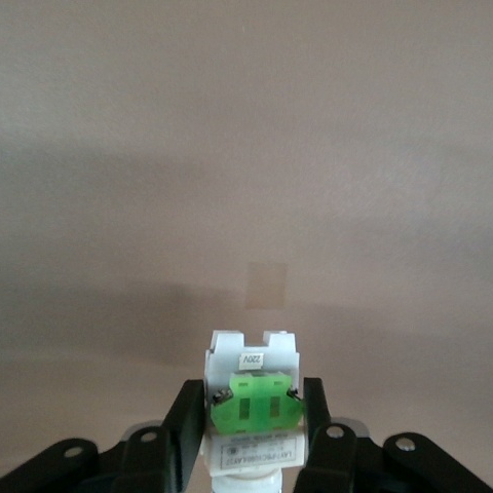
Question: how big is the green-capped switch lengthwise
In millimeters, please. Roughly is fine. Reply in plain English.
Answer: It's 32 mm long.

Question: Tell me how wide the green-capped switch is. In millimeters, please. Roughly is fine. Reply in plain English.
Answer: 21 mm

